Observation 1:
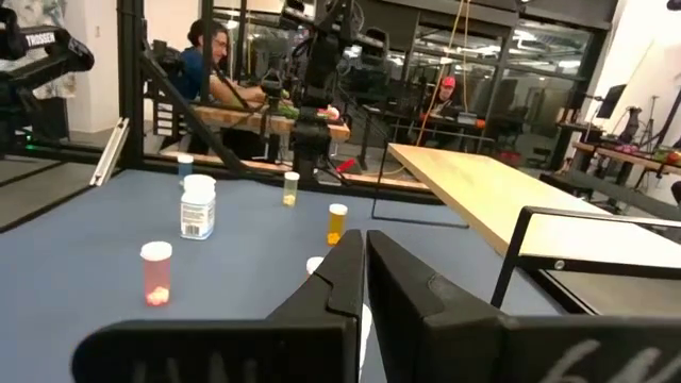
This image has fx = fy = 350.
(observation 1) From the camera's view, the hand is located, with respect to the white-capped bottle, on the right.
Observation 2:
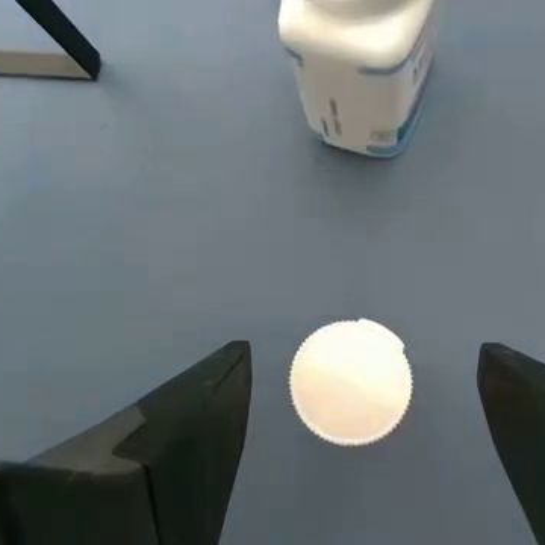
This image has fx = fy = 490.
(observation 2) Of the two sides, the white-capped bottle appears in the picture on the right.
